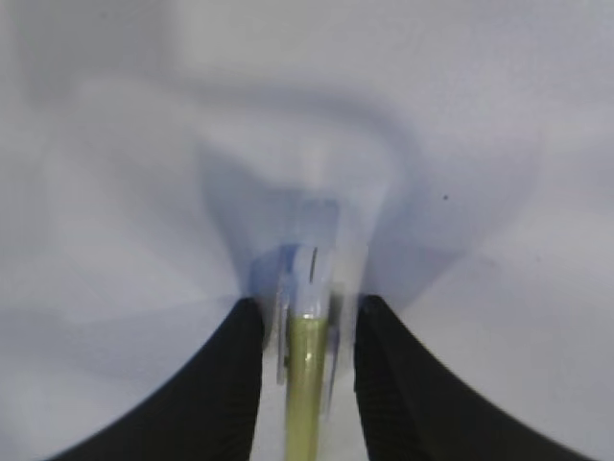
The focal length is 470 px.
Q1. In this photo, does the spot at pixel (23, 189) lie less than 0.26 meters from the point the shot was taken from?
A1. yes

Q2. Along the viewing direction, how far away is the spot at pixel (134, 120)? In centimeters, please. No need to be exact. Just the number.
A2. 10

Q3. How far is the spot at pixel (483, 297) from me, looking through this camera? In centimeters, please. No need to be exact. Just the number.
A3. 12

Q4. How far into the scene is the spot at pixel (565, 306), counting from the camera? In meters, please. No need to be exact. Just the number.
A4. 0.12

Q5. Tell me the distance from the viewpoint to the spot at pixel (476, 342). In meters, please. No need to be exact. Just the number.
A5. 0.12

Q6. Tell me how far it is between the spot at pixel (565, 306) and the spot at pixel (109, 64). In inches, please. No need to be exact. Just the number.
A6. 5

